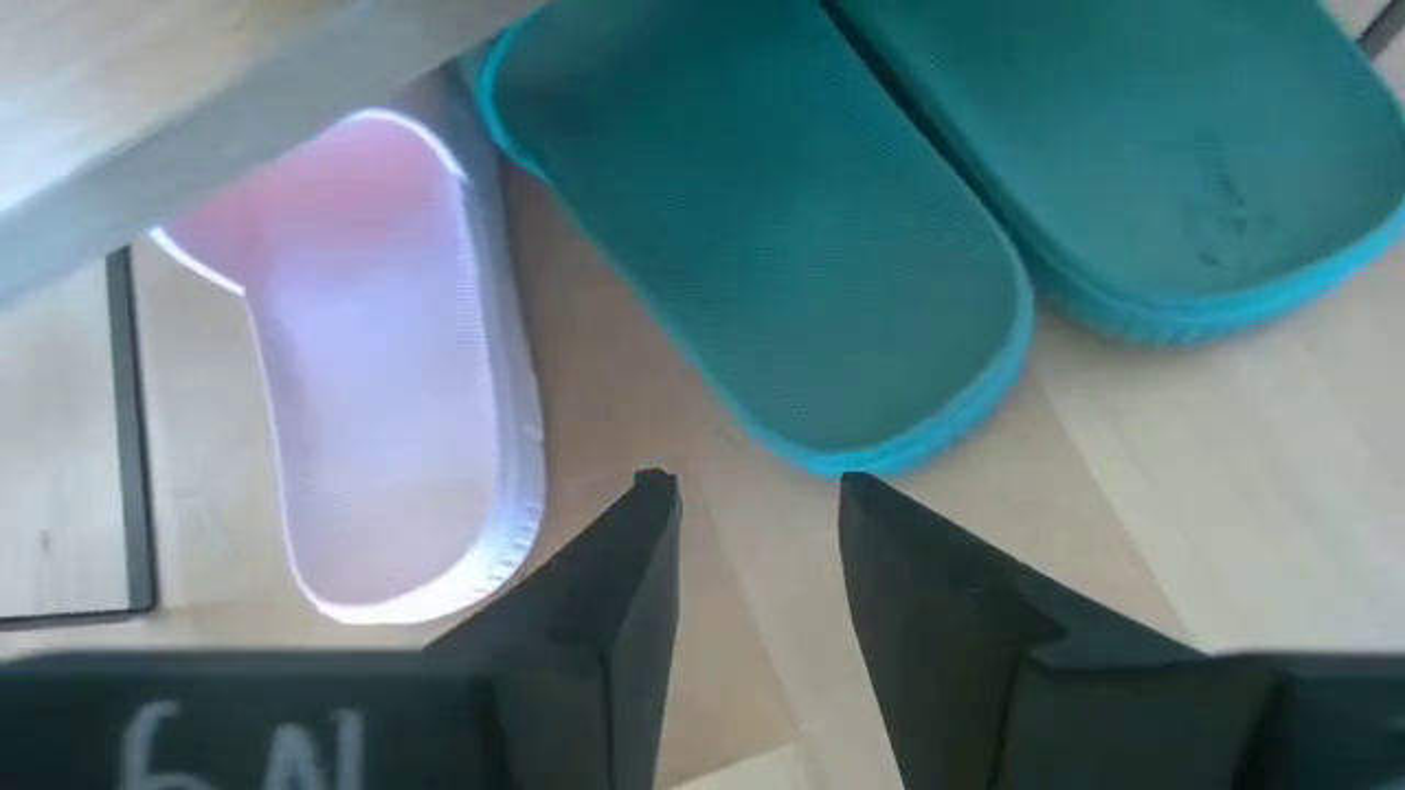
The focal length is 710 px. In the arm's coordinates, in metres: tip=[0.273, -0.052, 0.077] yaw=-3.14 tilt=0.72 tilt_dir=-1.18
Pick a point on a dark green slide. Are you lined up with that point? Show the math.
Dark green slide: pixel (806, 244)
Where the gripper would land if lowered straight down: (851, 557)
Gap right in the image ≈ -0.003 m
Gap up in the image ≈ 0.079 m
Image right, in the arm's axes = (cos(yaw), sin(yaw)) = (cos(-3.14), sin(-3.14)) = (-1.000, -0.002)
Image up, in the arm's axes = (-sin(yaw), cos(yaw)) = (0.002, -1.000)
Move = gap right * image right + gap up * image up = -0.003 * (-1.000, -0.002) + 0.079 * (0.002, -1.000) = (0.003, -0.079) m
New position = tip + move = (0.273, -0.052) + (0.003, -0.079) = (0.276, -0.131) m
Length of the move = sqrt(0.003^2 + (-0.079)^2) = 0.079 m
Lined up (within 0.02 m)? 0.079 >= 0.02, so no
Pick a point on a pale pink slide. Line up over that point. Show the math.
Pale pink slide: pixel (354, 240)
Where the gripper would land if lowered straight down: (851, 557)
Gap right in the image ≈ -0.153 m
Gap up in the image ≈ 0.103 m
Image right, in the arm's axes = (cos(yaw), sin(yaw)) = (cos(-3.14), sin(-3.14)) = (-1.000, -0.002)
Image up, in the arm's axes = (-sin(yaw), cos(yaw)) = (0.002, -1.000)
Move = gap right * image right + gap up * image up = -0.153 * (-1.000, -0.002) + 0.103 * (0.002, -1.000) = (0.153, -0.103) m
New position = tip + move = (0.273, -0.052) + (0.153, -0.103) = (0.426, -0.155) m
Length of the move = sqrt(0.153^2 + (-0.103)^2) = 0.184 m
Lined up before the move (within 0.02 m)? 0.184 >= 0.02, so no
